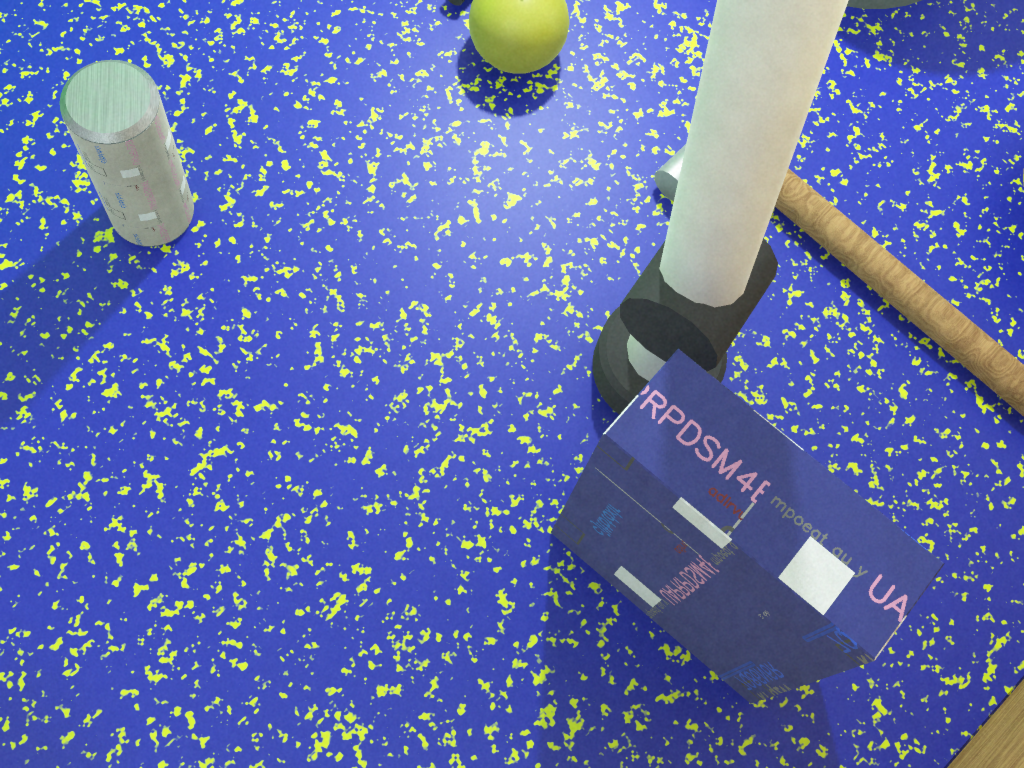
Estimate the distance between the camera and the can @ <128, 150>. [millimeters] 676 mm.
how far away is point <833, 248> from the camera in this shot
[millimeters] 814 mm.
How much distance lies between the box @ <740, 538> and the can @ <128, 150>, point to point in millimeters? 390 mm.
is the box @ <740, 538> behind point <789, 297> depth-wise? No.
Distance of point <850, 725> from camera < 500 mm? No.
